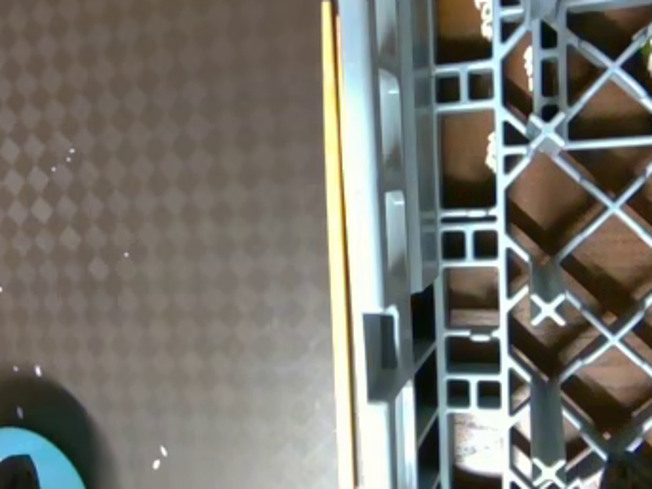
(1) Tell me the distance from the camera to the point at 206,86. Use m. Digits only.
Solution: 0.313
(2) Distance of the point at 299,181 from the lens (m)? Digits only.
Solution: 0.302
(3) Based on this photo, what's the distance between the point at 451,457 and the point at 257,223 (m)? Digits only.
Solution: 0.148
